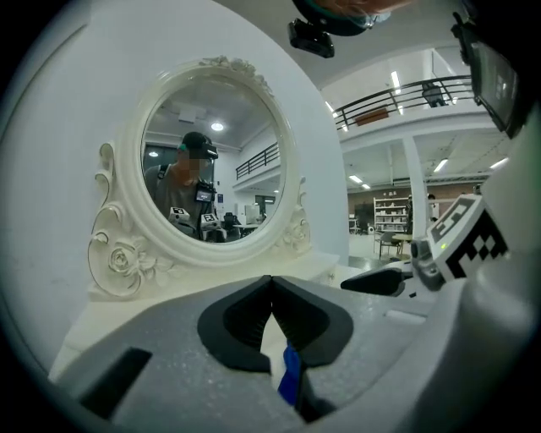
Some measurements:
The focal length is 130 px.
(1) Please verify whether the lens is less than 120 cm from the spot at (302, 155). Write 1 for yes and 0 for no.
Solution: 1
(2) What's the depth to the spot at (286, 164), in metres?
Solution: 0.490 m
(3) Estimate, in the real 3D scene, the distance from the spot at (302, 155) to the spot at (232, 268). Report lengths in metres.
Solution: 0.574 m
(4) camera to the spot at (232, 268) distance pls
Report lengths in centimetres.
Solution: 32.6 cm
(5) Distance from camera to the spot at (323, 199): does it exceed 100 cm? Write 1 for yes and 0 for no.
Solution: 0
